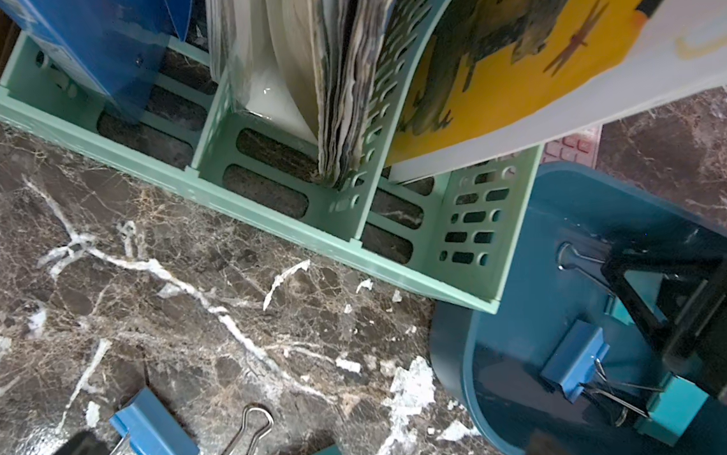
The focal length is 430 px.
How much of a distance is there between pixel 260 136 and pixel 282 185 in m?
0.033

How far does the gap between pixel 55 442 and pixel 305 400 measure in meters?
0.149

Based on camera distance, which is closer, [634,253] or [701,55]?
[701,55]

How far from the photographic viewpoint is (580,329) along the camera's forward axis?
346 mm

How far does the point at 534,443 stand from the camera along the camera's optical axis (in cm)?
10.1

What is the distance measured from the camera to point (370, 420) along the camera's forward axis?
298 millimetres

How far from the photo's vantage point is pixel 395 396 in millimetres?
304

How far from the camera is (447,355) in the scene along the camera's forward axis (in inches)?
10.52

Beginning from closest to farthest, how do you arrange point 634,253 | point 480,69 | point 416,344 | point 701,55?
1. point 701,55
2. point 480,69
3. point 416,344
4. point 634,253

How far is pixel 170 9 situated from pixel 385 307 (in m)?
0.219

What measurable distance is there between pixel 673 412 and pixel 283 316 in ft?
0.992

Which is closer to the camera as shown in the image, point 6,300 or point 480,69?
point 480,69

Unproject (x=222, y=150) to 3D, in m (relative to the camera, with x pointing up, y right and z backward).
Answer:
(0.046, -0.090, -0.261)

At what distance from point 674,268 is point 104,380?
36.3cm

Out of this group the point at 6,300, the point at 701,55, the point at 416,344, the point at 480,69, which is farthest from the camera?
the point at 416,344

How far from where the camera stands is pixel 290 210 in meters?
0.280

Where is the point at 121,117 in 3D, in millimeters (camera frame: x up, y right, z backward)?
(59, -141, -230)

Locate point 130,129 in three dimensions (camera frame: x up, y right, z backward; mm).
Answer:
(57, -145, -247)

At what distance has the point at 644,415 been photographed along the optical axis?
0.360 meters

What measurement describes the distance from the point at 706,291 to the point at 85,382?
14.20 inches

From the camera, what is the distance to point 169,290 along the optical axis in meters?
0.254

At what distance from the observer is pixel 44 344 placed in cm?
23.1

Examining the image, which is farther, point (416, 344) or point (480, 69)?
point (416, 344)
